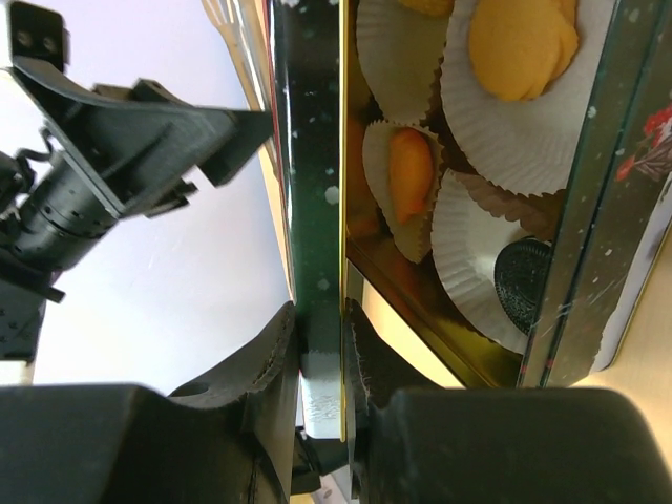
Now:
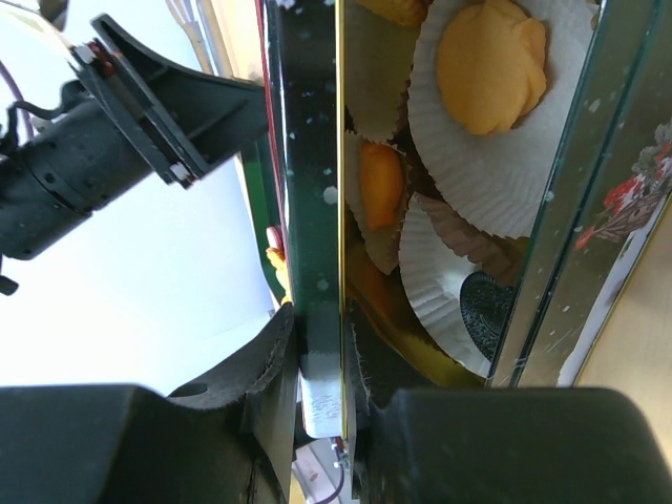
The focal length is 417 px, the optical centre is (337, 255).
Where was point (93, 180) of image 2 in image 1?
moved
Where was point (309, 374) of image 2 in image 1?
moved
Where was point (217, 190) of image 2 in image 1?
[243, 198]
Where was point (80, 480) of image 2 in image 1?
on the gripper
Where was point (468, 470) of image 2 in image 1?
on the gripper
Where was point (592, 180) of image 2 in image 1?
moved
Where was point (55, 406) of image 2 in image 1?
on the gripper
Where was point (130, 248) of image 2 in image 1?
[150, 255]
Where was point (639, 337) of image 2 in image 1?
out of view
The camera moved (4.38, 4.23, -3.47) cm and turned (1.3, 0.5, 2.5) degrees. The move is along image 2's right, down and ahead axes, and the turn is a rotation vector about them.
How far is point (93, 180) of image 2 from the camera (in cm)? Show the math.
In image 1: it moved, so can't triangulate
Estimated depth ≈ 24.9 cm
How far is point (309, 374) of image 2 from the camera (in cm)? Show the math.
In image 1: it moved, so can't triangulate
Estimated depth ≈ 13.3 cm
